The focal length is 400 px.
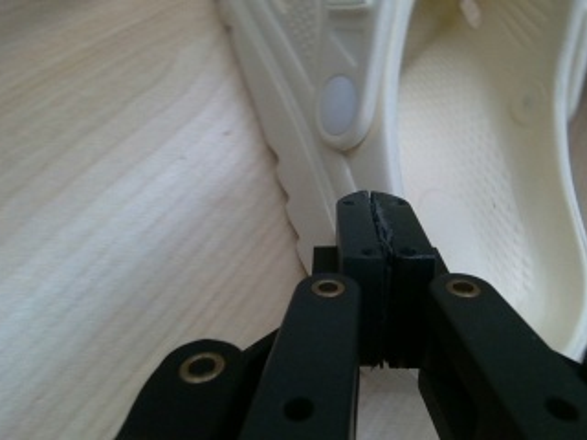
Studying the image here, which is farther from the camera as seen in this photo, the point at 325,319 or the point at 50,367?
the point at 50,367

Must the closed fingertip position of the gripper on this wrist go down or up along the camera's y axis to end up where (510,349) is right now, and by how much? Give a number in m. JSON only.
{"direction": "down", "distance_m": 0.017}

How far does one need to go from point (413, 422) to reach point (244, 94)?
5.67 inches

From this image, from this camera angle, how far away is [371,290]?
80 millimetres

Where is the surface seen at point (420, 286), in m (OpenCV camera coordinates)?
(0.026, 0.013, 0.078)

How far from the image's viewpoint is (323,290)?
0.246 feet

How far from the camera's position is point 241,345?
5.41 inches

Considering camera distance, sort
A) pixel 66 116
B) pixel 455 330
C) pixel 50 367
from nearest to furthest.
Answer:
1. pixel 455 330
2. pixel 50 367
3. pixel 66 116

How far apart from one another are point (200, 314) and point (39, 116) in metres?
0.09

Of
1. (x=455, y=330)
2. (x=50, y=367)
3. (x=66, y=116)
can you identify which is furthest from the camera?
(x=66, y=116)

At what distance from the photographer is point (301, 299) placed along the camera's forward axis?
0.233 feet

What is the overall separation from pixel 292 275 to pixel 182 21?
113mm

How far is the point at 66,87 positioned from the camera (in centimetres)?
14.6

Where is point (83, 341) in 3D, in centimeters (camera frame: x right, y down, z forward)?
(-6.3, 3.7, 12.6)

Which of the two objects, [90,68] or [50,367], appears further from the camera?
[90,68]

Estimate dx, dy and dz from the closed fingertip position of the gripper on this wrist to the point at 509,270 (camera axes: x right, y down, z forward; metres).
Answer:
(0.055, 0.016, 0.021)

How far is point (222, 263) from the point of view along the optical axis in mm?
144

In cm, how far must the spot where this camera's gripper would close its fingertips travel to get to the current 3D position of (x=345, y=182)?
1.5

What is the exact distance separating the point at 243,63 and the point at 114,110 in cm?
5.2

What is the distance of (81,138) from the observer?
0.14m

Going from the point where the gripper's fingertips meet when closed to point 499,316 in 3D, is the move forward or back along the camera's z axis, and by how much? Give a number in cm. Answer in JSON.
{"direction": "back", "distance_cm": 4.8}

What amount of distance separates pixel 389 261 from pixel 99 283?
96mm

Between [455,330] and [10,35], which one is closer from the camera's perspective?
[455,330]

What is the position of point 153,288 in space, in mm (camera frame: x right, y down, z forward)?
(-46, 23, 135)

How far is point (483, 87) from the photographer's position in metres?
0.18

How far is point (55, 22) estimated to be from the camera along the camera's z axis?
0.498ft

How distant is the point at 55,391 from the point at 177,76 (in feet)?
0.38
